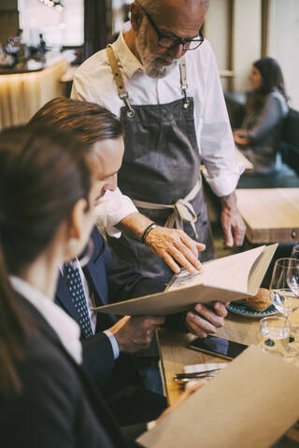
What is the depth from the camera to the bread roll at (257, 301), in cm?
144.7
